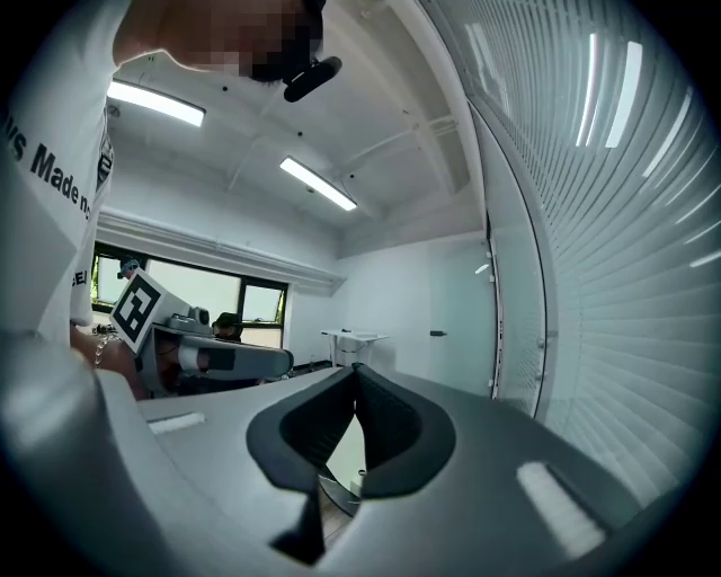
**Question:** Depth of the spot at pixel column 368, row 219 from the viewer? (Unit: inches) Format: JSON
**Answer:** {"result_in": 152.4}

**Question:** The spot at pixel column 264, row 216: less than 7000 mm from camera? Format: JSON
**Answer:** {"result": true}

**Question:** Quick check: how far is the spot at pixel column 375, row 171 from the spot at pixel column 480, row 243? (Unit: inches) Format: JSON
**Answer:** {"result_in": 79.9}

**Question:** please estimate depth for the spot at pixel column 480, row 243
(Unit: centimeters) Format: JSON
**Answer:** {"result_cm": 219.1}

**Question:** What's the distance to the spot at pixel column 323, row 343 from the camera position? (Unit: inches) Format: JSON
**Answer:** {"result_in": 155.4}

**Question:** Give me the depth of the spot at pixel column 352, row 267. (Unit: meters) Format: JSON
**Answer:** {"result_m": 3.887}

